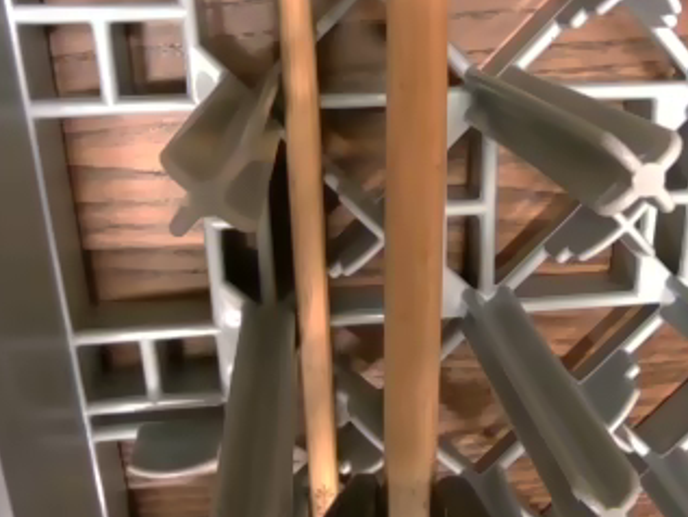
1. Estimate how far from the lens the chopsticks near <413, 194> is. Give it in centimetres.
about 8.1 centimetres
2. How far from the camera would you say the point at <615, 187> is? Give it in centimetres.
about 8.4 centimetres
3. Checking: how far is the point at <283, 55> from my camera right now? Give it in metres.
about 0.145 metres
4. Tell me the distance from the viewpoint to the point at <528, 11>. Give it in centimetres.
about 16.4 centimetres
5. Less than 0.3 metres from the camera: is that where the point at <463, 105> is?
yes
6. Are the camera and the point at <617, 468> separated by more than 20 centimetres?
no
